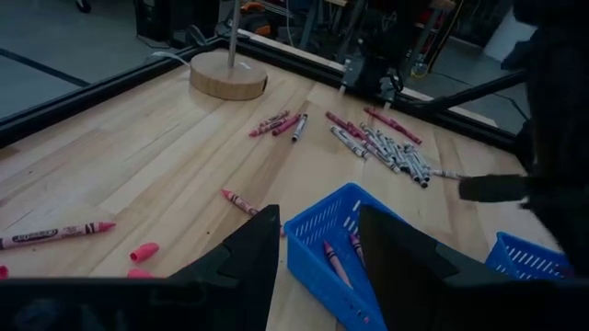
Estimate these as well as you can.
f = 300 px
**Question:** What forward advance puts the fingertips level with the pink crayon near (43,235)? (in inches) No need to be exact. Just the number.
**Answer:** 5

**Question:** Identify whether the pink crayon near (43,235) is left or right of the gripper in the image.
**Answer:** left

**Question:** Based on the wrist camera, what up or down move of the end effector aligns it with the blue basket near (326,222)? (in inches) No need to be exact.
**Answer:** 4 down

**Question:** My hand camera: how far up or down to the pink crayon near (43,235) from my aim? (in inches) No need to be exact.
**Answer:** 3 down

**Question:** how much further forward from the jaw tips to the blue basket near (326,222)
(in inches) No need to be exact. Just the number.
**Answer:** 7

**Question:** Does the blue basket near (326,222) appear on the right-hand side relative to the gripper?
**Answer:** Yes.

